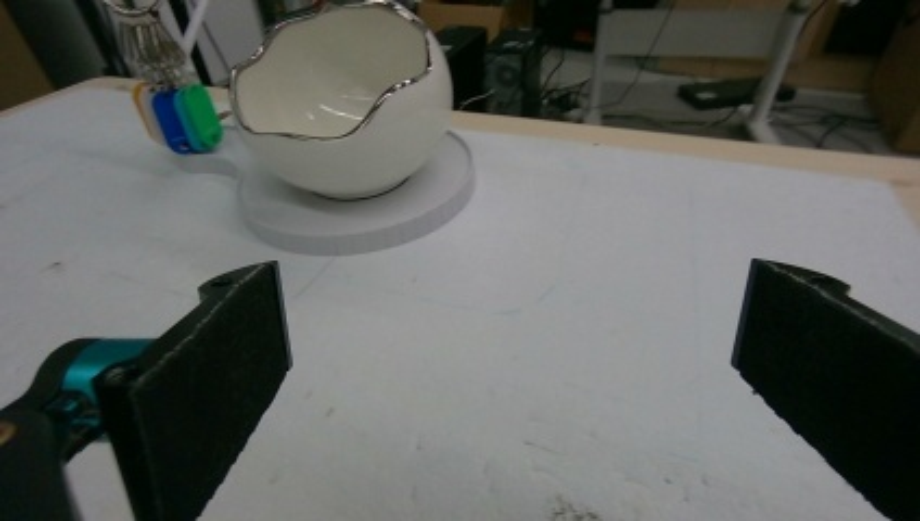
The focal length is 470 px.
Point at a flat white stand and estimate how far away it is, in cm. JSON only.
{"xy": [369, 213], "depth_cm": 29.2}
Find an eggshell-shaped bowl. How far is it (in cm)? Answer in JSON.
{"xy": [337, 103], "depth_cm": 33.6}
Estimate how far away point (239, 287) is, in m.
0.08
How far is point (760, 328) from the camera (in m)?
0.09
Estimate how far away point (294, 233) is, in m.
0.28
